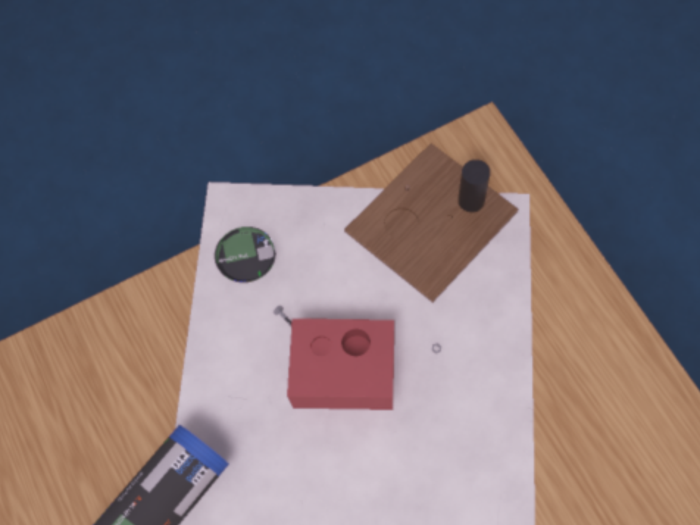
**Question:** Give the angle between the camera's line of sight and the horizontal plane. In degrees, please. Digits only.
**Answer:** 65

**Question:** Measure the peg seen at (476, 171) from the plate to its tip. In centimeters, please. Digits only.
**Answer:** 6.0

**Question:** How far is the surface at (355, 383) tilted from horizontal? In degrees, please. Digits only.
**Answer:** 0

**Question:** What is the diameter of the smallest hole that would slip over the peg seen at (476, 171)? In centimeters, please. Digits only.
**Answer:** 3.0

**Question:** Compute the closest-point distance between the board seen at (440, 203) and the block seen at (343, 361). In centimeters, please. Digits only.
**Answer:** 5.5

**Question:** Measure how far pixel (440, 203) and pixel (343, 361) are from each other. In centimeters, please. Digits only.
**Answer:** 22.4

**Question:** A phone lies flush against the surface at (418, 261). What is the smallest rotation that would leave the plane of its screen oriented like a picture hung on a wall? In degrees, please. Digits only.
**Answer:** 90

